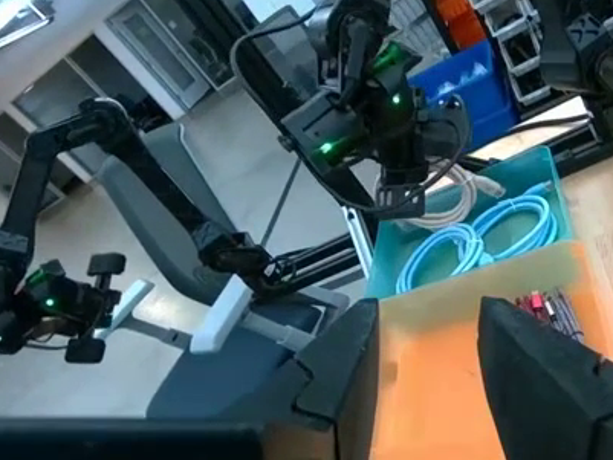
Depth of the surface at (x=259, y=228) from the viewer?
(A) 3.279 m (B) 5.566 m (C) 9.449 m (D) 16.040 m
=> A
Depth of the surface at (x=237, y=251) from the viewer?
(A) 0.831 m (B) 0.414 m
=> A
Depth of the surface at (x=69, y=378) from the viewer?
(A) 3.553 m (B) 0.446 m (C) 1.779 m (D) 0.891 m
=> A
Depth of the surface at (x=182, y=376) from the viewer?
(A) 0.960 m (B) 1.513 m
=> B
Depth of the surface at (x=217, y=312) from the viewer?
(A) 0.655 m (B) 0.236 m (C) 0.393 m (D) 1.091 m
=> D
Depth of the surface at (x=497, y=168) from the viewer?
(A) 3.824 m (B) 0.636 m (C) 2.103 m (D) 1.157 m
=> B
